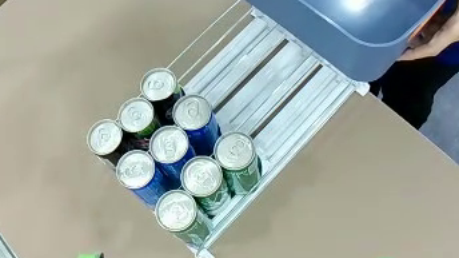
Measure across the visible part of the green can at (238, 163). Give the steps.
Physical size ≈ 4.4 cm
Edges: (223, 169), (256, 156)
Size in the image = sqrt((256 - 223)^2 + (169 - 156)^2) = 35 px
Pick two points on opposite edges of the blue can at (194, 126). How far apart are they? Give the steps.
Physical size ≈ 4.3 cm
Edges: (185, 133), (213, 114)
Size in the image = sqrt((213 - 185)^2 + (133 - 114)^2) = 34 px
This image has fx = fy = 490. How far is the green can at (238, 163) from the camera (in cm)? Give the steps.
Distance = focal length * physical size / size in the image = 490 * 4.4 / 35 = 61.6 cm
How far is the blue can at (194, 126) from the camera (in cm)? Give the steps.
Distance = focal length * physical size / size in the image = 490 * 4.3 / 34 = 62.0 cm
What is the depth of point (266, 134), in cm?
74.9
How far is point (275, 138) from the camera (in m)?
0.74
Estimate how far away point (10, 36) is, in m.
0.90
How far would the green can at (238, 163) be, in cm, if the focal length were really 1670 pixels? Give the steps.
Distance = focal length * physical size / size in the image = 1670 * 4.4 / 35 = 209.9 cm
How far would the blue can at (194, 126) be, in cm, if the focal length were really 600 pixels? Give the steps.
Distance = focal length * physical size / size in the image = 600 * 4.3 / 34 = 75.9 cm
